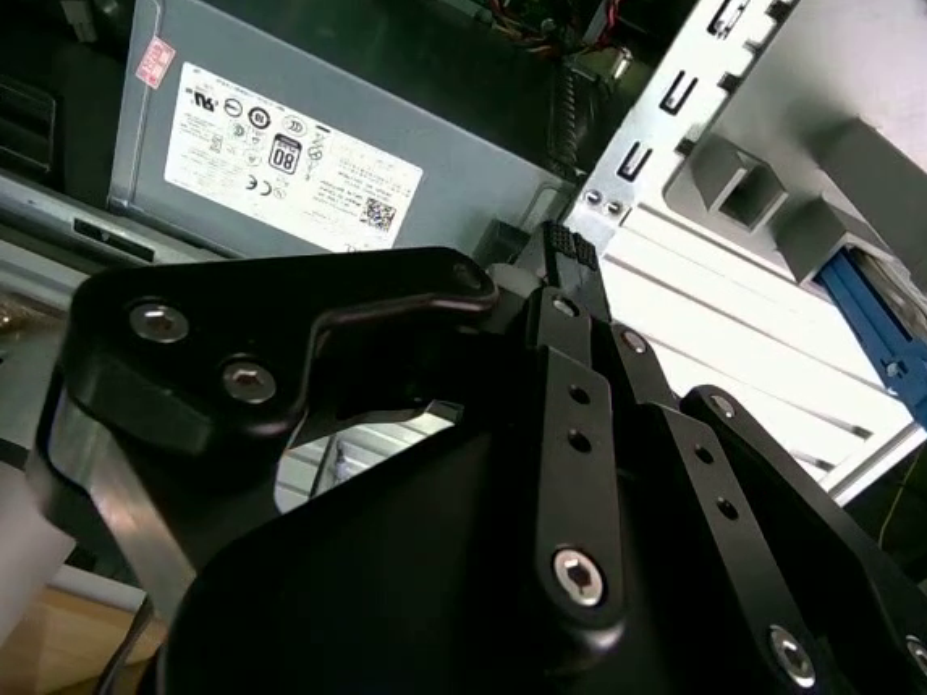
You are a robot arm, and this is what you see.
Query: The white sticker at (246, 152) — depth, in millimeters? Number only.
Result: 204
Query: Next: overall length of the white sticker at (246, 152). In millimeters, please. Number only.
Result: 77
